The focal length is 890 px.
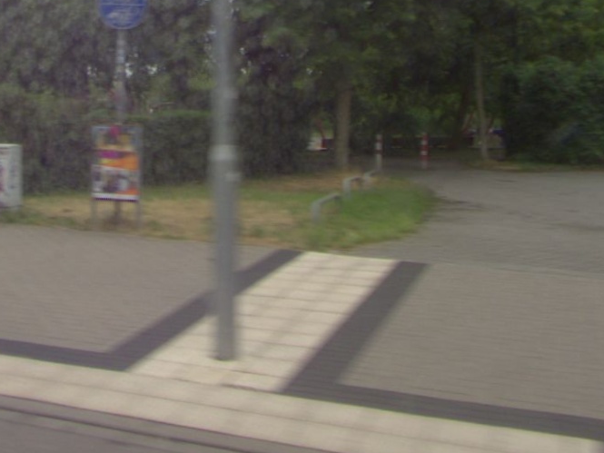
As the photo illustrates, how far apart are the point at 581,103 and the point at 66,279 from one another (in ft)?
61.4

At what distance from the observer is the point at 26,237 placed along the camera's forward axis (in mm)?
9942

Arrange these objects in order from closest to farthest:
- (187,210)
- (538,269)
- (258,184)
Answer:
1. (538,269)
2. (187,210)
3. (258,184)

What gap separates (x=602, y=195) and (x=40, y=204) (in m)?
10.1

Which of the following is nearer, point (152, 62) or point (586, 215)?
point (586, 215)

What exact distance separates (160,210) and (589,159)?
14.0m

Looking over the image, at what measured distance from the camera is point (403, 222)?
1179 centimetres

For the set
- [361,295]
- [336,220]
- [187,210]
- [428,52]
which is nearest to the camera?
[361,295]

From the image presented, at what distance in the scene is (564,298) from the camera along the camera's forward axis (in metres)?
7.61

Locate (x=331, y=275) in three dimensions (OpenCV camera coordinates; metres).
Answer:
(0.22, 0.41, 8.28)

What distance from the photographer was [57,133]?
16.6 metres

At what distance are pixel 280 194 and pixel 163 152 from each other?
2900 mm

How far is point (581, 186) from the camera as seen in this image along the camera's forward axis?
1964cm

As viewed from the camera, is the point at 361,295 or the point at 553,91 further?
the point at 553,91

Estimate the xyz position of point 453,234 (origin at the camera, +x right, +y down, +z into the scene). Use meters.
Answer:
(1.77, 0.07, 11.83)

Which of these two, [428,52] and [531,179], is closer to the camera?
[531,179]

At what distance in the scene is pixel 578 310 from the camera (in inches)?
284

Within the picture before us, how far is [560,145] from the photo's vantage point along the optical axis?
81.6ft

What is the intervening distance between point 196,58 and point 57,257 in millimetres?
11892

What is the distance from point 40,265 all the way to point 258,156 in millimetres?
11724

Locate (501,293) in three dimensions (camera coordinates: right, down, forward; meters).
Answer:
(1.50, 0.48, 7.73)

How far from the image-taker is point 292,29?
1778cm

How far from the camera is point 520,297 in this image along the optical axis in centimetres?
756
